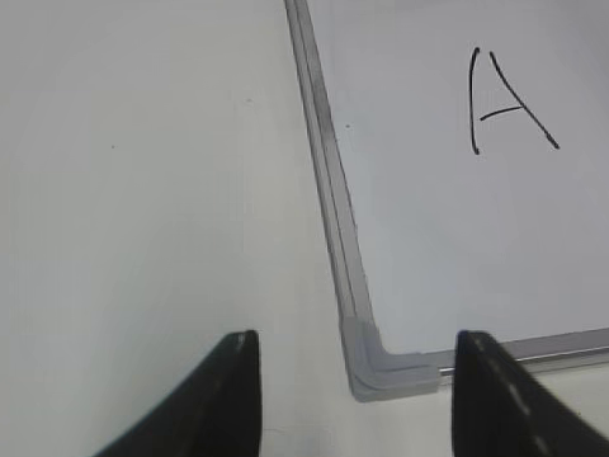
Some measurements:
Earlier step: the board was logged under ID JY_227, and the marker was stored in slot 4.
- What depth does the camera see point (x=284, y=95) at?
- 510 millimetres, roughly.
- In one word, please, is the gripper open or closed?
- Open
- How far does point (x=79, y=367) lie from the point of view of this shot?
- That's 377 millimetres.
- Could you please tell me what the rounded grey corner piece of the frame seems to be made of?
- Plastic
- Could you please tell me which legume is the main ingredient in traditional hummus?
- Chickpeas
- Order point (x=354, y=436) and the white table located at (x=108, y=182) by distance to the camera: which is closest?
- Point (x=354, y=436) sits closer.
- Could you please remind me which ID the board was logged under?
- The board was logged under ID JY_227.
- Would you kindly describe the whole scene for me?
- A whiteboard with a grey frame lies on a pale white surface, with only part of the board in view. A black letter A is drawn near the upper right. Two dark gripper fingers reach in from the bottom edge of the photo.
